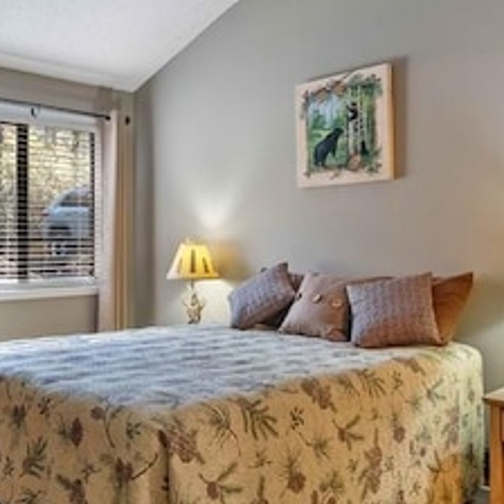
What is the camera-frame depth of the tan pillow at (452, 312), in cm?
296.3
